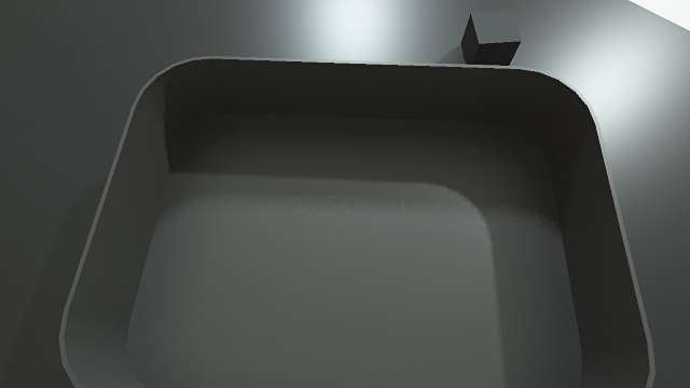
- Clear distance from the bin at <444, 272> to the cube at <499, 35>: 0.051 meters
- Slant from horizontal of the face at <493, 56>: 90 deg
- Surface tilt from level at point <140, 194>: 90 deg
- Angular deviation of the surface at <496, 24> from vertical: 90 deg
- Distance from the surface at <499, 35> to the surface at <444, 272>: 0.198 meters
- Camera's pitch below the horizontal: 65 deg
